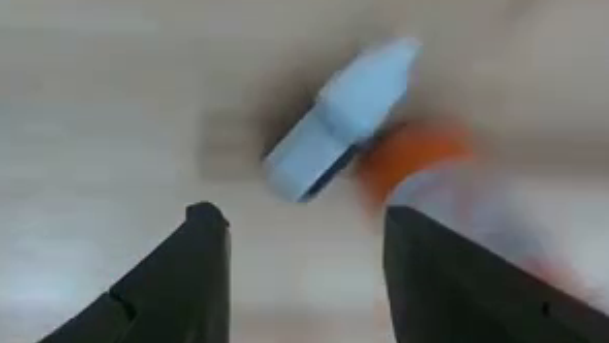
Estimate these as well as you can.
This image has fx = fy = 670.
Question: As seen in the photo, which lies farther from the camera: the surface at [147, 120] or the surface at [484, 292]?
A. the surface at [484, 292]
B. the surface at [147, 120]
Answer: B

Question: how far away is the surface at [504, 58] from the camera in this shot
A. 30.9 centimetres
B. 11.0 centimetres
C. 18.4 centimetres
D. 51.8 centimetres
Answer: C

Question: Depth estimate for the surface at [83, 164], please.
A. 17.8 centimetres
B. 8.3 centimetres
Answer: A

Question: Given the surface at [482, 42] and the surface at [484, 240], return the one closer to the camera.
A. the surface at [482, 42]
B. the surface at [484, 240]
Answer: B

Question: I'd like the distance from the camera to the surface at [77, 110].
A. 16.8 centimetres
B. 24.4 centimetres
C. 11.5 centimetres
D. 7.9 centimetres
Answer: A

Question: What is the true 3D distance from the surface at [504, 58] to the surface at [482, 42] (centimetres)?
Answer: 0.9 centimetres

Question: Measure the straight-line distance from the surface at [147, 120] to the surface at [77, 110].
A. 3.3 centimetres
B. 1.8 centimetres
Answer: B

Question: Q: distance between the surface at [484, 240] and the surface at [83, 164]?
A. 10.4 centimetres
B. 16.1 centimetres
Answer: A

